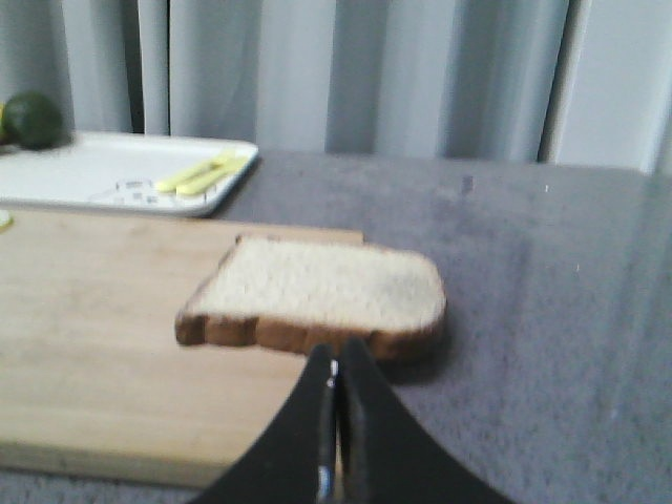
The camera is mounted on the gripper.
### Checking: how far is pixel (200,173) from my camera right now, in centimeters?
57.1 centimeters

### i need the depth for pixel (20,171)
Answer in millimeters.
564 millimeters

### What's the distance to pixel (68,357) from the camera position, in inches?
9.9 inches

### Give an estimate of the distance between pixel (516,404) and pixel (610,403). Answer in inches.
1.9 inches

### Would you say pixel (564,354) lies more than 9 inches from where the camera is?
yes

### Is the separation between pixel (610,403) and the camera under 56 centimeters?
yes

